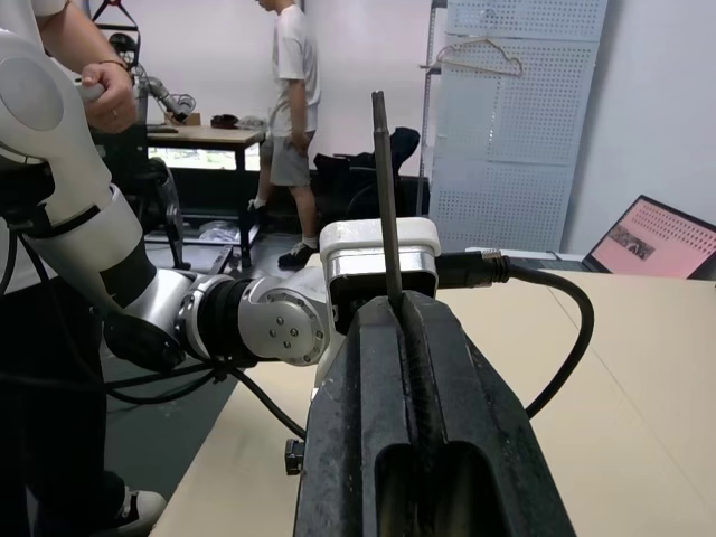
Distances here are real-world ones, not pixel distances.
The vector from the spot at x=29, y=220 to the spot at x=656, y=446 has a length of 51 centimeters.
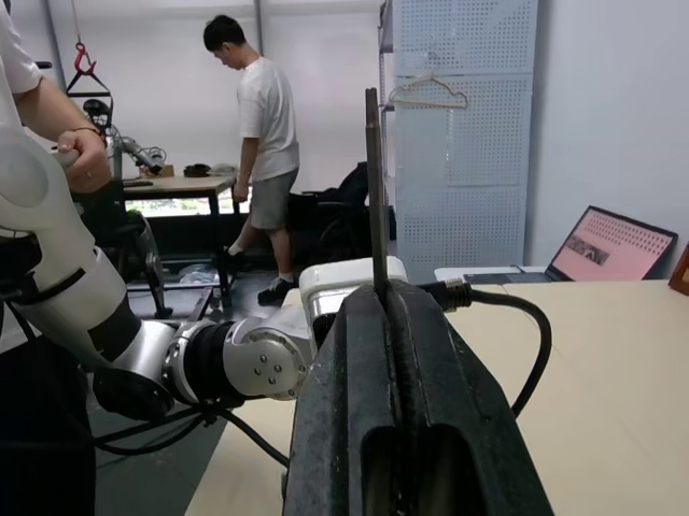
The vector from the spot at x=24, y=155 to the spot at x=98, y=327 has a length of 13 centimeters.
